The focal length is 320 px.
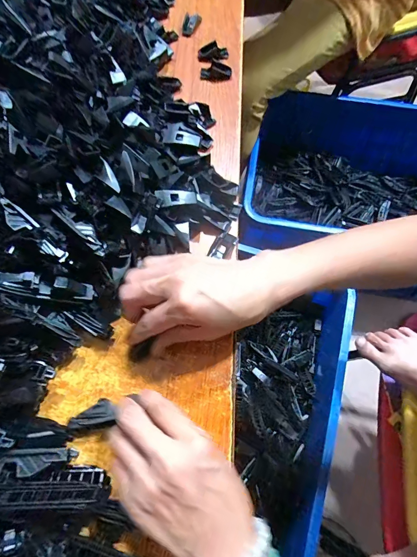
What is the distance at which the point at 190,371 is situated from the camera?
287 millimetres

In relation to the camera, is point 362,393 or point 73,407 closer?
point 73,407

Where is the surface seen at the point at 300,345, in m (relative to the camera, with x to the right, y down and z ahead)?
(0.196, 0.143, 0.680)

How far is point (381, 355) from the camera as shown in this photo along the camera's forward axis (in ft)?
1.58

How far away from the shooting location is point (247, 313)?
241 millimetres

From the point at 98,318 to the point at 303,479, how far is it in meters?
0.50

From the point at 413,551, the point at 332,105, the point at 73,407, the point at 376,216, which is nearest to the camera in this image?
the point at 73,407

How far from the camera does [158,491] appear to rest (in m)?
0.19

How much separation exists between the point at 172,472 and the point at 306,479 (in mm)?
483

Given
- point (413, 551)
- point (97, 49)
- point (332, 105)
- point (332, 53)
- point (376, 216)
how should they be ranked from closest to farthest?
1. point (97, 49)
2. point (413, 551)
3. point (332, 53)
4. point (376, 216)
5. point (332, 105)

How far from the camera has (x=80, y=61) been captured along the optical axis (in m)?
0.33

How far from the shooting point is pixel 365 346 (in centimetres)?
50.5

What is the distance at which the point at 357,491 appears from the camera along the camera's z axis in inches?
29.56

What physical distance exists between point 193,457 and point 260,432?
0.46 metres

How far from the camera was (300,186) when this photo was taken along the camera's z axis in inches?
30.43

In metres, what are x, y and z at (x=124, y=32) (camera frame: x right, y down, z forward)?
(-0.099, -0.291, 0.379)

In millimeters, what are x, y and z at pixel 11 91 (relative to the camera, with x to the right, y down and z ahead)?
(-187, -177, 303)

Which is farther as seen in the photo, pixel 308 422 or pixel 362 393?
pixel 362 393

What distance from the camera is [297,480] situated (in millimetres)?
562

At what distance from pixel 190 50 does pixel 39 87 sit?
23.8 centimetres

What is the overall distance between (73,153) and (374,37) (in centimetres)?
79.1

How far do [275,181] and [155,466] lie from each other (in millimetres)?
742

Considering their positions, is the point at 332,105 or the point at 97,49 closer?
the point at 97,49
